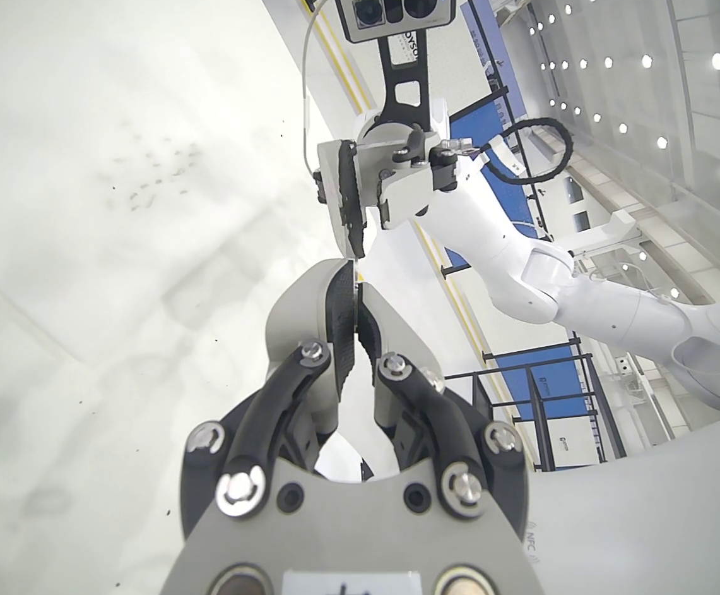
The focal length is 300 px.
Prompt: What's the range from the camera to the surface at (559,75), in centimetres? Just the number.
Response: 603.4

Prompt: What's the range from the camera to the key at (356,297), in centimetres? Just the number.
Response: 12.2

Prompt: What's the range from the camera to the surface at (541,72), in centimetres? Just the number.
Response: 601.7

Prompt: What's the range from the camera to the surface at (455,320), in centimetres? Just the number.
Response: 384.6

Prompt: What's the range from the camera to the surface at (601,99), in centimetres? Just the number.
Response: 543.1

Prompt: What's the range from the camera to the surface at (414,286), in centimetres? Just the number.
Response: 285.6

